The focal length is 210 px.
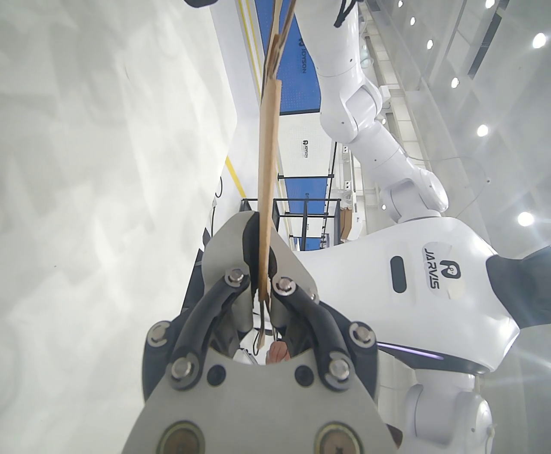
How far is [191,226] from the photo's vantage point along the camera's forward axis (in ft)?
1.351

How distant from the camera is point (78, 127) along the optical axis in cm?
19.2

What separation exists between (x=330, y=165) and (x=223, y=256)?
157.51 inches

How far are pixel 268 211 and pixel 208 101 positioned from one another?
473 mm

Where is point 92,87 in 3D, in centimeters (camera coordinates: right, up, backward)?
(-18.0, 15.1, -20.2)

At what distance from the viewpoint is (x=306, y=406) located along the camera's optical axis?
0.052 metres

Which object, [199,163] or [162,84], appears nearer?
[162,84]

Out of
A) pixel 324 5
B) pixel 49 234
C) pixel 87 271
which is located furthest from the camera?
pixel 324 5

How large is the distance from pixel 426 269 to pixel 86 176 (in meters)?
0.498

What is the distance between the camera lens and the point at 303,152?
3.675 metres

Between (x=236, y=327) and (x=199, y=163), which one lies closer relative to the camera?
(x=236, y=327)

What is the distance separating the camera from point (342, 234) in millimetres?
1973

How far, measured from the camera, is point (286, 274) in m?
0.095

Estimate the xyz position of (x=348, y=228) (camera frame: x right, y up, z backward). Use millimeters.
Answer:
(806, 16, -1940)

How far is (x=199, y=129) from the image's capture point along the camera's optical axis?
425mm

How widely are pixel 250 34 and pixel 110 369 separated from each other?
3.349 metres

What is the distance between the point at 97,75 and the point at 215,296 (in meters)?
0.279

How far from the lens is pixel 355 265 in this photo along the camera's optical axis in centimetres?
43.1

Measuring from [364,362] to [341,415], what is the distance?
1.9 cm

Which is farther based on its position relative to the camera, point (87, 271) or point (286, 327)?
point (87, 271)

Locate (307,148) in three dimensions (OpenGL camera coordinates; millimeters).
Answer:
(782, 1439, -3607)

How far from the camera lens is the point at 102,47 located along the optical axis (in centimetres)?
20.5

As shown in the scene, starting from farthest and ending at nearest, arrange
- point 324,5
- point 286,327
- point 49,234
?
point 324,5 → point 49,234 → point 286,327
